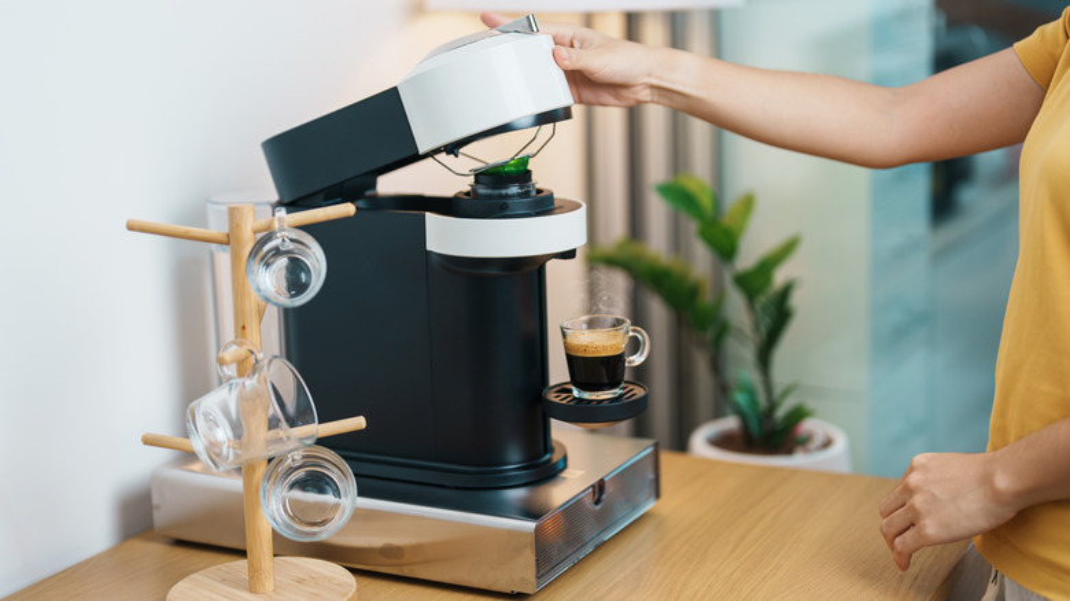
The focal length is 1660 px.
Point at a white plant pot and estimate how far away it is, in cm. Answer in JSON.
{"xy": [797, 460], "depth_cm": 196.0}
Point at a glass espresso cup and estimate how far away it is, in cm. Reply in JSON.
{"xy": [600, 354], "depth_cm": 112.7}
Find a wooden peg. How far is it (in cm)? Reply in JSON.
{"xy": [298, 432], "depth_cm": 100.2}
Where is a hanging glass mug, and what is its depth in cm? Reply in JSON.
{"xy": [253, 413], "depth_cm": 99.5}
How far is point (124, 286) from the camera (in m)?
1.199
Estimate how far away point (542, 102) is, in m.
1.062
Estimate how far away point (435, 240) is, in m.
1.118
